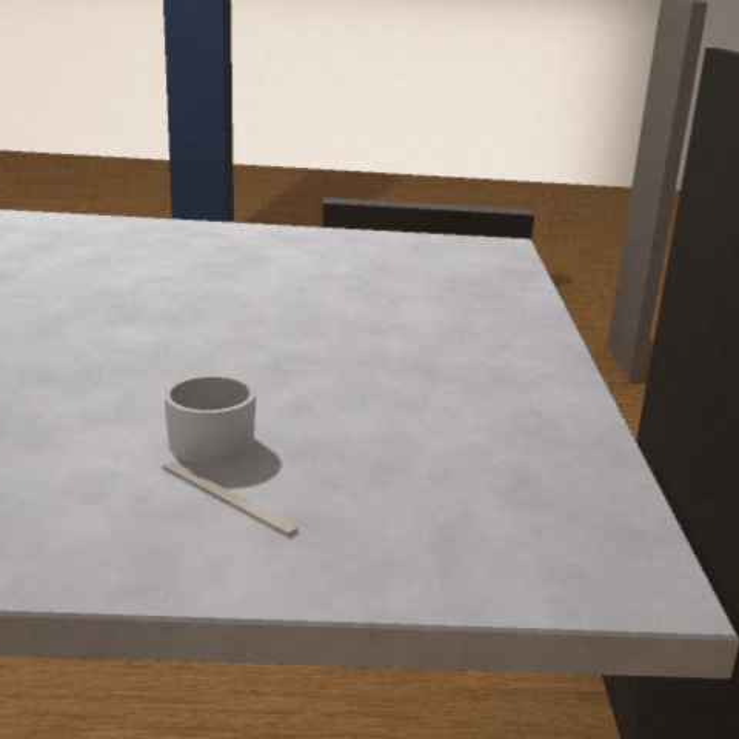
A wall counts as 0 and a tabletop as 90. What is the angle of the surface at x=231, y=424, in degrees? ~2°
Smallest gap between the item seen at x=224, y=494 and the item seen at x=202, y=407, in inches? ~0.3 inches
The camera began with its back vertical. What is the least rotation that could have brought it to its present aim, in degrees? ~23°
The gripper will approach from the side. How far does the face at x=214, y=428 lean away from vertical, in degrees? ~2°
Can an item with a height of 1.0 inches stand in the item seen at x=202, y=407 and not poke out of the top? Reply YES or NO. YES
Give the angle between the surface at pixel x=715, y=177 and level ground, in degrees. ~90°
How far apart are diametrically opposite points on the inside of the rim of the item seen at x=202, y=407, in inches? ~2.2 inches
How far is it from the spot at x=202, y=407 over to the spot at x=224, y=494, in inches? ~4.1 inches
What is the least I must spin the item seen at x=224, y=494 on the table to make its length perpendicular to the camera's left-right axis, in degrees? ~51°
